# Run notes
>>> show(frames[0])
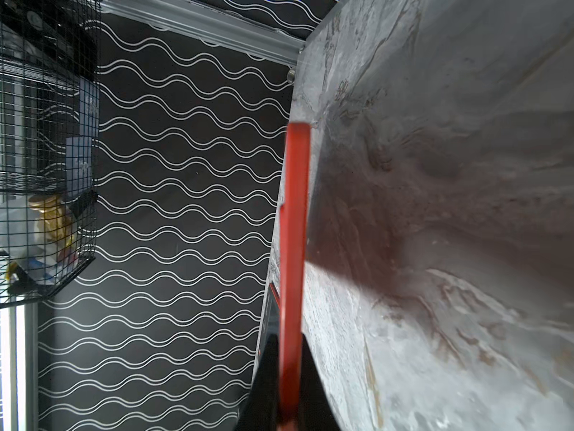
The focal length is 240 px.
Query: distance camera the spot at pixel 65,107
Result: about 36.9 cm
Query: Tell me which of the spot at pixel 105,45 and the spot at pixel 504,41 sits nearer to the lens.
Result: the spot at pixel 504,41
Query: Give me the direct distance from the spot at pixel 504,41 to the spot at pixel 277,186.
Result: about 39.5 cm
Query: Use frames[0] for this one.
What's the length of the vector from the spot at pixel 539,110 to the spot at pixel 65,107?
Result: about 53.0 cm
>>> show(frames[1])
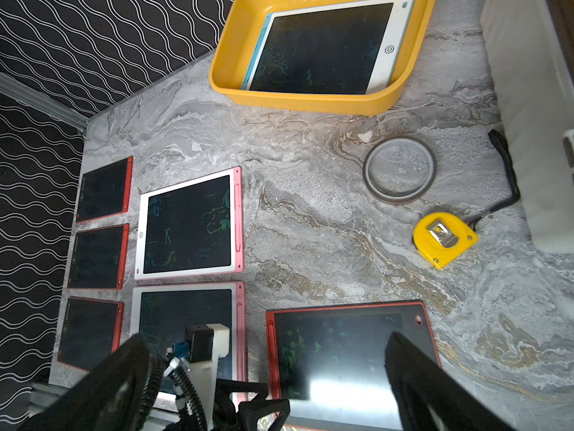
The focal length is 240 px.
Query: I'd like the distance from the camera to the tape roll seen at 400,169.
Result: about 36.8 cm
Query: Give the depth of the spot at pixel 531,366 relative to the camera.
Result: about 28.0 cm
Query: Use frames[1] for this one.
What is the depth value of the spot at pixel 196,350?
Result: about 26.3 cm
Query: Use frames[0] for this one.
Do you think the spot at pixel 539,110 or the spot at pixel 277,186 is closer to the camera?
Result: the spot at pixel 539,110
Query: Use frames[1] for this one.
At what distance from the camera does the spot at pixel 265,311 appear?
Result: about 39.9 cm
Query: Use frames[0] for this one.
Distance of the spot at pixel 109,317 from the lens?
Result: about 44.9 cm
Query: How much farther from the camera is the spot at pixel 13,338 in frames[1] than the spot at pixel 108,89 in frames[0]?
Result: 18.6 cm
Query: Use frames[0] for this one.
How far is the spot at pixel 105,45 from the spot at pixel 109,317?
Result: about 42.5 cm
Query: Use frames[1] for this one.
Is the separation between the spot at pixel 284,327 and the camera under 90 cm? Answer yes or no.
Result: yes
